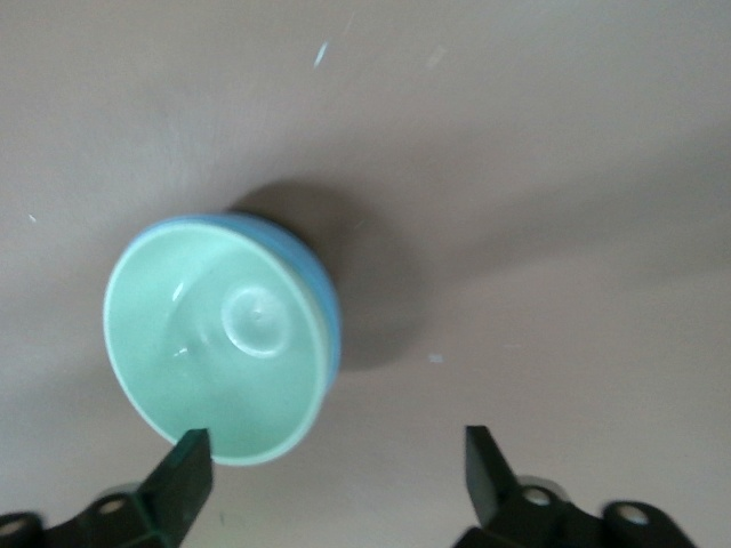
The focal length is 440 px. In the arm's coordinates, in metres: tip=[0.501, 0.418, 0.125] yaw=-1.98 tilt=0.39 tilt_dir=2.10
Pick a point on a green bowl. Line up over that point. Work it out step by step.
Green bowl: at (216, 343)
Spot straight below the gripper: (394, 295)
Offset right in the picture ~ -0.108 m
Offset up in the picture ~ -0.030 m
Picture right, in the arm's axes = (cos(yaw), sin(yaw)) = (cos(-1.98), sin(-1.98)) = (-0.398, -0.917)
Picture up, in the arm's axes = (-sin(yaw), cos(yaw)) = (0.917, -0.398)
Move = offset right * picture right + offset up * picture up = -0.108 * (-0.398, -0.917) + (-0.030) * (0.917, -0.398) = (0.015, 0.111) m
New position = tip + move = (0.501, 0.418) + (0.015, 0.111) = (0.516, 0.529) m
Distance to move = sqrt(0.015**2 + 0.111**2) = 0.112 m
Already lined up (within 0.02 m)? 0.112 >= 0.02, so no
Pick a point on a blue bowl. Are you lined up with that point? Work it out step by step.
Blue bowl: at (324, 290)
Spot straight below the gripper: (394, 295)
Offset right in the picture ~ -0.033 m
Offset up in the picture ~ 0.015 m
Picture right, in the arm's axes = (cos(yaw), sin(yaw)) = (cos(-1.98), sin(-1.98)) = (-0.398, -0.917)
Picture up, in the arm's axes = (-sin(yaw), cos(yaw)) = (0.917, -0.398)
Move = offset right * picture right + offset up * picture up = -0.033 * (-0.398, -0.917) + 0.015 * (0.917, -0.398) = (0.027, 0.024) m
New position = tip + move = (0.501, 0.418) + (0.027, 0.024) = (0.528, 0.442) m
Distance to move = sqrt(0.027**2 + 0.024**2) = 0.036 m
Lined up (within 0.02 m)? 0.036 >= 0.02, so no
